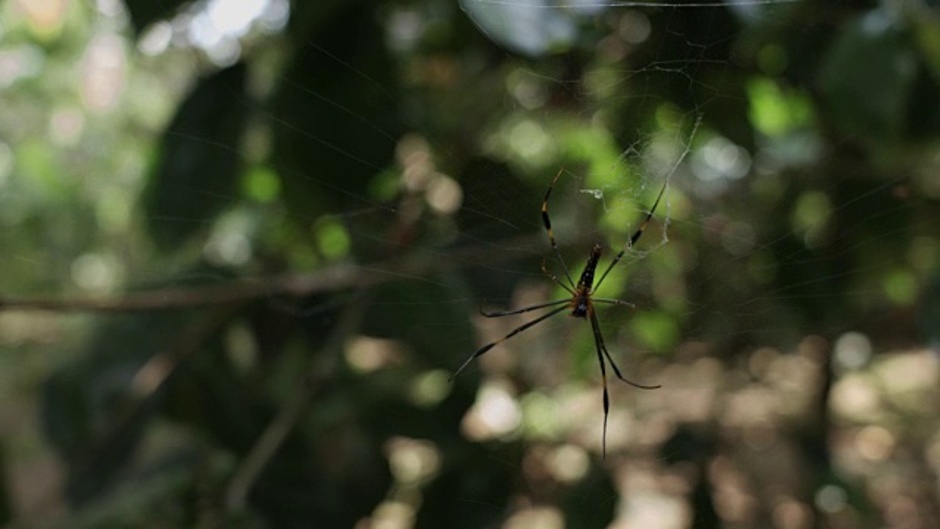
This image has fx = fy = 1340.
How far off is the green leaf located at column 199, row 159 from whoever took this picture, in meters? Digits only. 0.864
